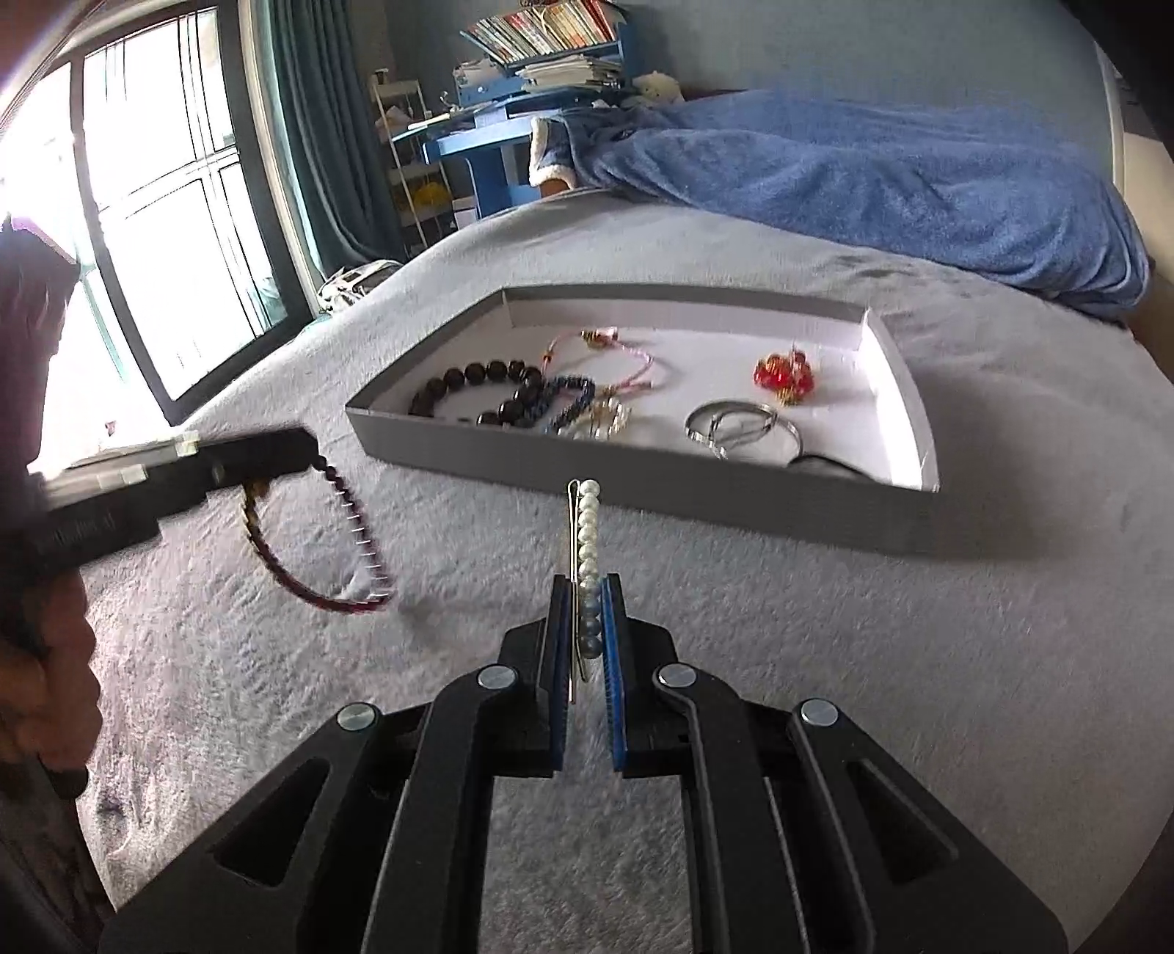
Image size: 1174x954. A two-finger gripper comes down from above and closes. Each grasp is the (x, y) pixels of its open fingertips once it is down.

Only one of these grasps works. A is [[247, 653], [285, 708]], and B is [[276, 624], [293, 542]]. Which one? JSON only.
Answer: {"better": "B", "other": "misses"}

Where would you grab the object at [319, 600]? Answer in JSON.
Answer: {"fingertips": [[286, 550], [318, 586]]}

